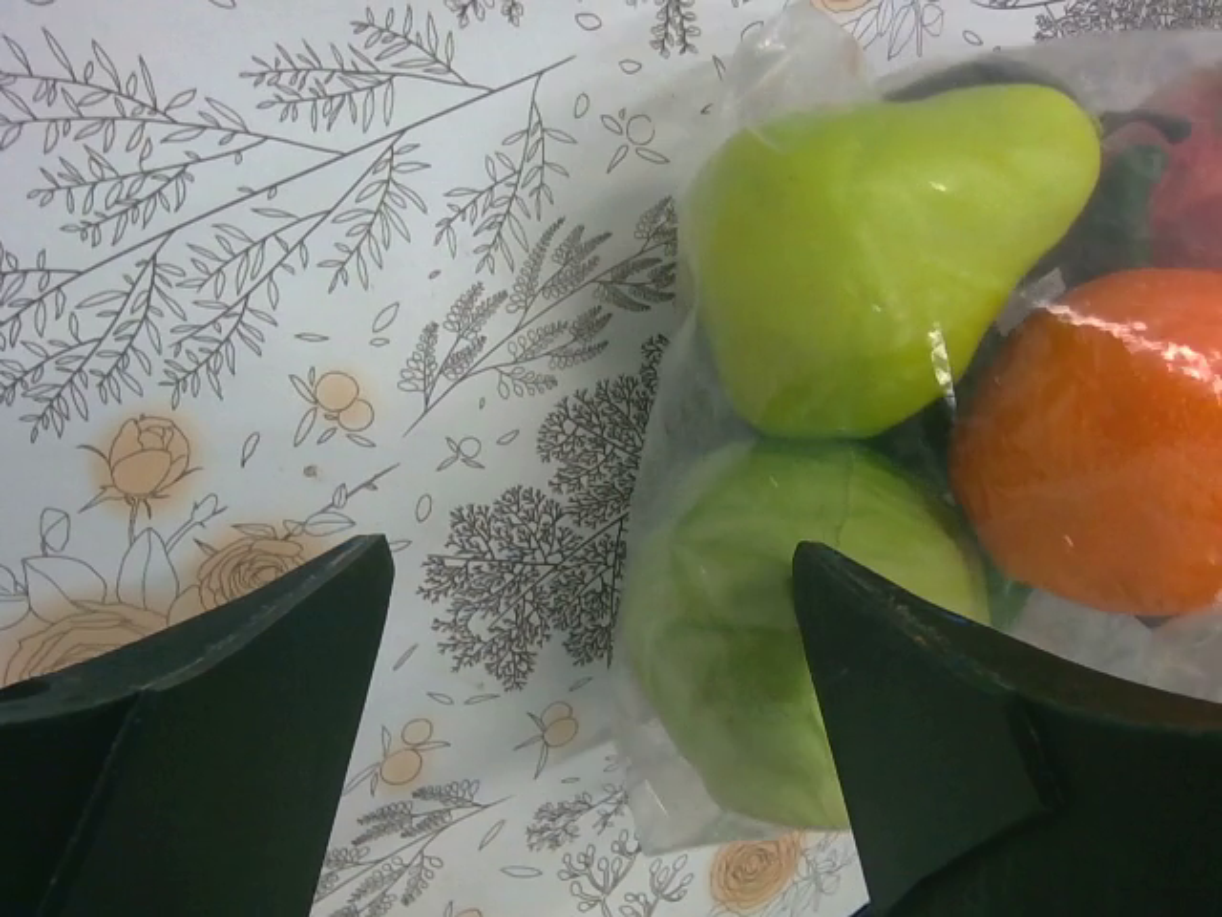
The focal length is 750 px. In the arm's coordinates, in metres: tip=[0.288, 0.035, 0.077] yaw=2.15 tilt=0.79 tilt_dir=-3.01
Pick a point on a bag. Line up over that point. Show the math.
Bag: at (919, 386)
Spot straight below the gripper: (500, 492)
Offset right in the image ≈ 0.052 m
Offset up in the image ≈ 0.034 m
Image right, in the arm's axes = (cos(yaw), sin(yaw)) = (cos(2.15), sin(2.15)) = (-0.547, 0.837)
Image up, in the arm's axes = (-sin(yaw), cos(yaw)) = (-0.837, -0.547)
Move = offset right × image right + offset up × image up = 0.052 × (-0.547, 0.837) + 0.034 × (-0.837, -0.547) = (-0.057, 0.025) m
Target = tip + move = (0.288, 0.035) + (-0.057, 0.025) = (0.231, 0.060) m
Distance to move = √((-0.057)² + 0.025²) = 0.062 m
Lined up already (within 0.02 m)? 0.062 ≥ 0.02, so no
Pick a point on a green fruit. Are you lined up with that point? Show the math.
Green fruit: at (860, 239)
Spot straight below the gripper: (500, 492)
Offset right in the image ≈ 0.037 m
Offset up in the image ≈ 0.060 m
Image right, in the arm's axes = (cos(yaw), sin(yaw)) = (cos(2.15), sin(2.15)) = (-0.547, 0.837)
Image up, in the arm's axes = (-sin(yaw), cos(yaw)) = (-0.837, -0.547)
Move = offset right × image right + offset up × image up = 0.037 × (-0.547, 0.837) + 0.060 × (-0.837, -0.547) = (-0.070, -0.002) m
Target = tip + move = (0.288, 0.035) + (-0.070, -0.002) = (0.218, 0.033) m
Distance to move = √((-0.070)² + (-0.002)²) = 0.070 m
Lined up (within 0.02 m)? 0.070 ≥ 0.02, so no
